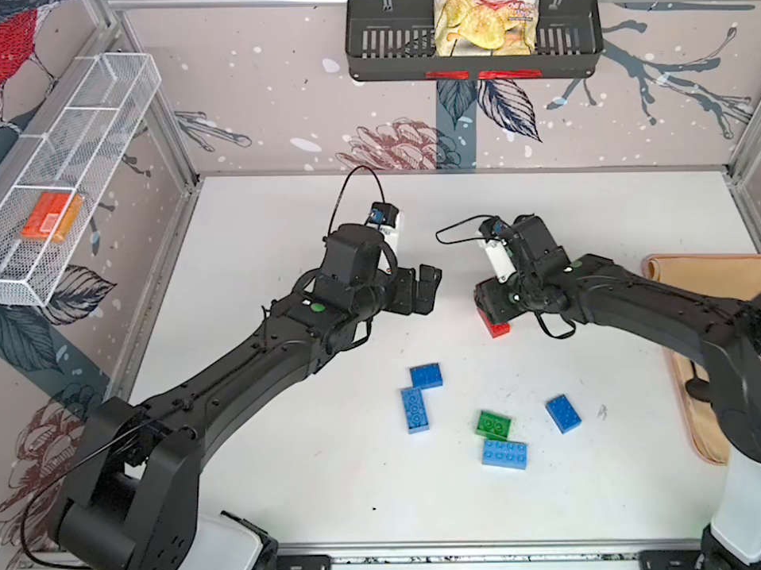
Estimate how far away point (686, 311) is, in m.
0.564
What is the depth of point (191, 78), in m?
1.100
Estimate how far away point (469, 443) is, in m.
0.870
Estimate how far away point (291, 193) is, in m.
1.221
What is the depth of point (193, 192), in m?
1.253
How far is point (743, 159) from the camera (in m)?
1.231
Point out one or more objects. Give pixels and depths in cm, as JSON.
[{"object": "black wire basket", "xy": [384, 36], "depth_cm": 96.3}, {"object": "white wire shelf", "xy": [17, 258], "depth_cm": 70.8}, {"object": "orange red block", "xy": [51, 217], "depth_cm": 72.4}, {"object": "long blue lego brick", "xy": [416, 421], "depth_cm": 88.0}, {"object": "green lego brick", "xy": [494, 426], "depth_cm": 87.5}, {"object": "blue square lego brick", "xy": [558, 409], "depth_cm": 88.5}]
